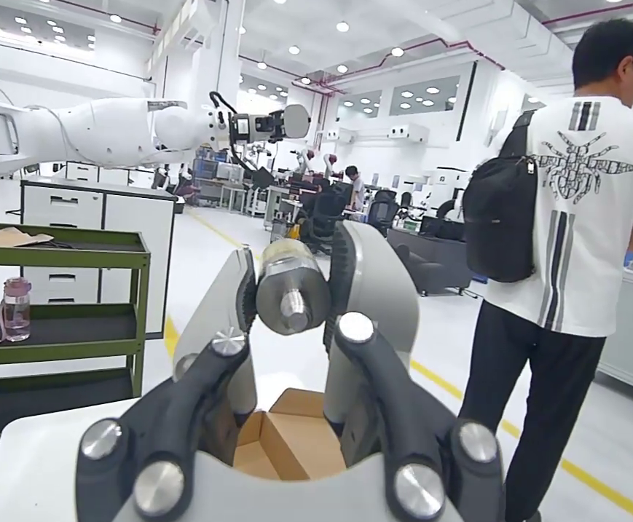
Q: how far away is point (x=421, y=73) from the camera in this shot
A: about 5.68 m
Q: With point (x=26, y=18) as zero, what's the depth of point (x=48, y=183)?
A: about -3.67 m
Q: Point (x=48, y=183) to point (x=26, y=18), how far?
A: about 6.36 m
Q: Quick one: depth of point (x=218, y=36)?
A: about 3.84 m
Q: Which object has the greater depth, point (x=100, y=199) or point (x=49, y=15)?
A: point (x=49, y=15)
